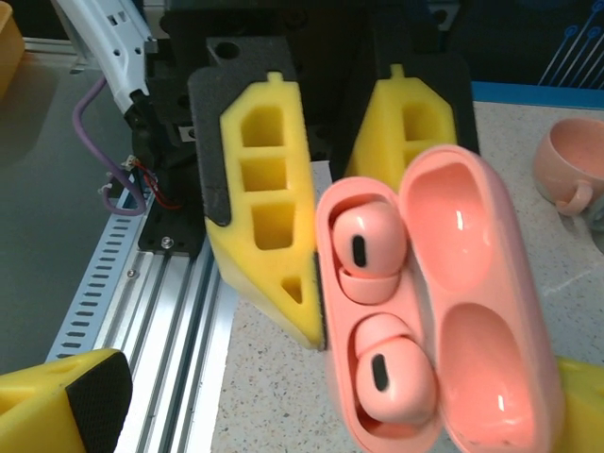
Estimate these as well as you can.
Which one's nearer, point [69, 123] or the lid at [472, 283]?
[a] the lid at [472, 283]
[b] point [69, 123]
a
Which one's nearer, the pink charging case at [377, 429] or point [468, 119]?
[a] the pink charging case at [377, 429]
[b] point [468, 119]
a
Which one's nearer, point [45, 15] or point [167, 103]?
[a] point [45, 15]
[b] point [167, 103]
b
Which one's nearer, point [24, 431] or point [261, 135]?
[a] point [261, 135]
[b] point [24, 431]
b
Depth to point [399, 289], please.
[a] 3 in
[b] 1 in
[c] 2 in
a
